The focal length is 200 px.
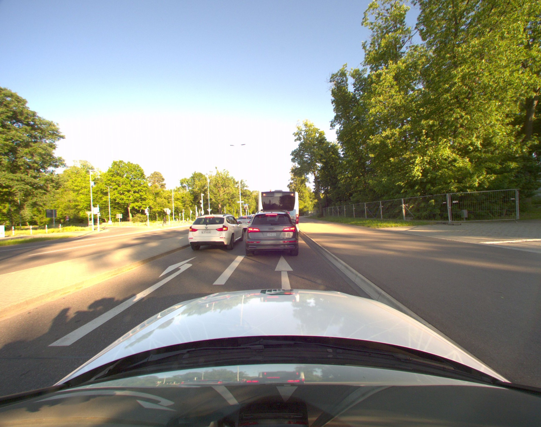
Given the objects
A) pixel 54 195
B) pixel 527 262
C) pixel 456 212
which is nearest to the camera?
pixel 527 262

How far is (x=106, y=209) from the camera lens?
6734 cm

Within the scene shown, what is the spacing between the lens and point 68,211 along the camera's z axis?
6877 centimetres

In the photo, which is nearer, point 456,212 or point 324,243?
point 324,243

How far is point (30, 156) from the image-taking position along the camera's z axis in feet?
79.3

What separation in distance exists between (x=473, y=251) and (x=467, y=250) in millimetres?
194

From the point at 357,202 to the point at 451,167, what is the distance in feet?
41.1

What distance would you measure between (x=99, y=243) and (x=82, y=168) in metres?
83.0

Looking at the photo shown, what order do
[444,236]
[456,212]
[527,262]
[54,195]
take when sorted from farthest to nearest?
1. [54,195]
2. [456,212]
3. [444,236]
4. [527,262]

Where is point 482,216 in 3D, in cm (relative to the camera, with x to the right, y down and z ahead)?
(1737, 38, 1690)

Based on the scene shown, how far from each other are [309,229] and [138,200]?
78531 mm

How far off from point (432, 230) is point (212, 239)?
37.0ft

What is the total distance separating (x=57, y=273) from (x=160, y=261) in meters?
2.31

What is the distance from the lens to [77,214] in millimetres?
69796

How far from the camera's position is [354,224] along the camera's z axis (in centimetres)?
1827

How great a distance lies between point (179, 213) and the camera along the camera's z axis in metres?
75.2

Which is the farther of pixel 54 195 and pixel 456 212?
pixel 54 195

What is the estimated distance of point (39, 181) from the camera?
977 inches

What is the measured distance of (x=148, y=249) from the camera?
334 inches

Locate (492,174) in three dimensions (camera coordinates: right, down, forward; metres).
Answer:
(16.86, -2.88, 15.62)

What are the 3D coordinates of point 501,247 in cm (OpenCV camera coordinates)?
(659, 102, 587)

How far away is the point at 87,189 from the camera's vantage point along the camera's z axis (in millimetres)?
69201
